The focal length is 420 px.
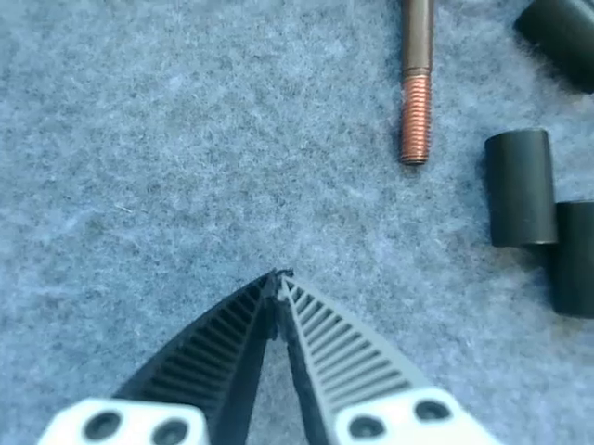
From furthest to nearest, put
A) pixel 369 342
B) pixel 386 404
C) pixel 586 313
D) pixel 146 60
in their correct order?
pixel 146 60
pixel 586 313
pixel 369 342
pixel 386 404

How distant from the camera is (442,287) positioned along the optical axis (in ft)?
0.445

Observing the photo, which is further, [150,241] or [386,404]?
[150,241]

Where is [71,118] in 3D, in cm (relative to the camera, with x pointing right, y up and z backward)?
(-7.9, 3.6, -14.7)

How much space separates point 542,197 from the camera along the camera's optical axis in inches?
4.88

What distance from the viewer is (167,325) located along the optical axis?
13.8 cm

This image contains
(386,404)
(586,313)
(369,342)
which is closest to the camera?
(386,404)

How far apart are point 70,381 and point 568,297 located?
15.9 centimetres

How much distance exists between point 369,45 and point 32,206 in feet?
0.420

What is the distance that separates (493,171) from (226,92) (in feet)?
0.299

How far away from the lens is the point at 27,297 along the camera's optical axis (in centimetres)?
14.1

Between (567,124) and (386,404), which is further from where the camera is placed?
(567,124)

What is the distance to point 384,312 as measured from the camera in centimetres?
13.6

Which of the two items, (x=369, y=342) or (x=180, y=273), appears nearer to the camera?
(x=369, y=342)

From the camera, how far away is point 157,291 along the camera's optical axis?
140 mm

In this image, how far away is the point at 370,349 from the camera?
3.75 inches

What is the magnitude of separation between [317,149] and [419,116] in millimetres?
34

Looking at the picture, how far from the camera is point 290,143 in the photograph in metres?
0.142

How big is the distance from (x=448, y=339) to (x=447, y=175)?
0.053 m

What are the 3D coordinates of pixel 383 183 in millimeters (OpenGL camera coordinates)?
(29, 13, -139)

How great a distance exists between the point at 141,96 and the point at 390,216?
0.311ft

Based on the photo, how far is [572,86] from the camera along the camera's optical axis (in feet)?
0.456

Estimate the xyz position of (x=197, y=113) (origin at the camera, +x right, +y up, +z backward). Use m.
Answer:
(-0.034, 0.038, -0.144)
